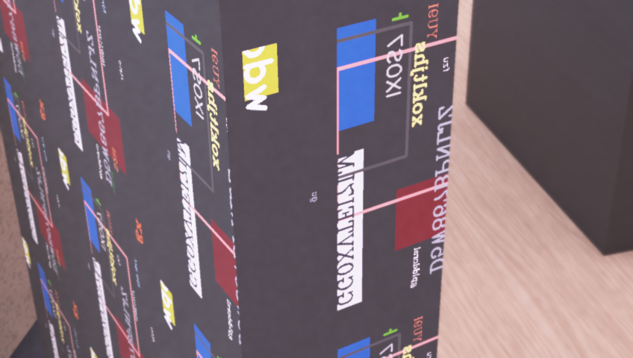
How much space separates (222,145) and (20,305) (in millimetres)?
312

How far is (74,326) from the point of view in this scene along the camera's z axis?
1.228 ft

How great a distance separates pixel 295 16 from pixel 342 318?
0.246 feet

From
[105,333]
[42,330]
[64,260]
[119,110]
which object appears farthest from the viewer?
[42,330]

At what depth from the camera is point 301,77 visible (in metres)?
0.198

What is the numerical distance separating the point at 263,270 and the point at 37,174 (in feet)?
0.545

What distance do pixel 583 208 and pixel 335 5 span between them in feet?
6.823

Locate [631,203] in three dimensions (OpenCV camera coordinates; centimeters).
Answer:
(62.8, 5.0, 209.4)

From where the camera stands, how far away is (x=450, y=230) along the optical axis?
223.9cm

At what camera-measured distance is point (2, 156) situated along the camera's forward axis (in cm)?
44.9

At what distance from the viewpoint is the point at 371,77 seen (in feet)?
0.677

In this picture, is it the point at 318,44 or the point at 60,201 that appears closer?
the point at 318,44

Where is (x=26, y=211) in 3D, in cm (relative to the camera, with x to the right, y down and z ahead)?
(-10.9, 1.2, 39.4)

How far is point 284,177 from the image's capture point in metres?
0.206

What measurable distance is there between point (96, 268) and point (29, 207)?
0.080 metres

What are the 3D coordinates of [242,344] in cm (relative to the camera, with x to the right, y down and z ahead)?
(-1.6, 3.5, 22.1)

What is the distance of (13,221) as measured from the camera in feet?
1.524

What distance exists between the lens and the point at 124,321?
0.306 meters

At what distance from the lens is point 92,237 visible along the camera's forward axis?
312 mm

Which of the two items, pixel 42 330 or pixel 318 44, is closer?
pixel 318 44

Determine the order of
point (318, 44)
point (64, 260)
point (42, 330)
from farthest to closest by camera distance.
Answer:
point (42, 330) → point (64, 260) → point (318, 44)

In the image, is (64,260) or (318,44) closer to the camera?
(318,44)

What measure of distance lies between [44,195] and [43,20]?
0.083 metres
